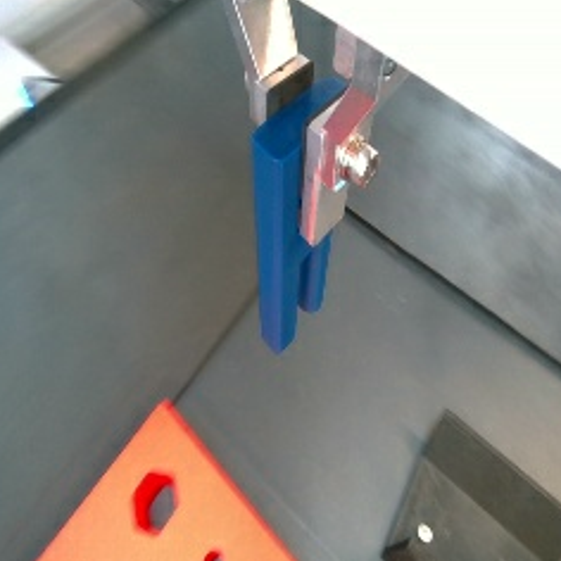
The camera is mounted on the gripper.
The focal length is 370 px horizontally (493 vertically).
depth from camera for the spot at pixel (196,402)
Round it.
36cm

depth from camera for the spot at pixel (486,250)
Round it.
40cm

depth from camera for the spot at pixel (281,8)
Round it.
12cm

depth from camera for the spot at pixel (160,474)
Round it.
29cm

depth from camera for the spot at pixel (3,338)
Round it.
27cm

depth from camera for the spot at pixel (476,210)
Round it.
40cm

What distance is the spot at pixel (343,303) from the camera at? Round it.
41cm

